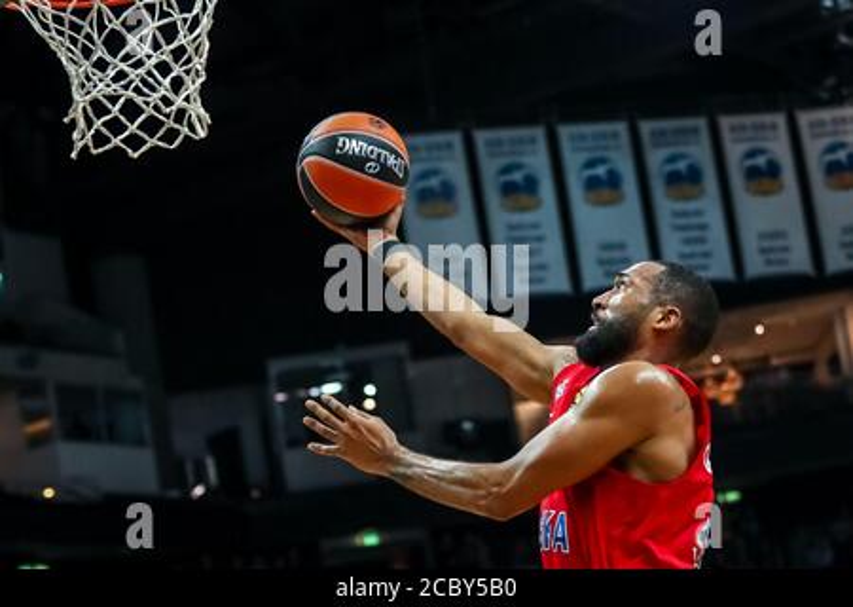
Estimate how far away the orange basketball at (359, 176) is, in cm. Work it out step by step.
Endpoints: (354, 111), (354, 228)
Actual span: about 27.8 cm
Span in pixels = 228 - 111 = 117 px
Focal length: about 2690 px
Distance from the camera = focal length * actual span / span in pixels = 2690 * 27.8 / 117 = 639.2 cm
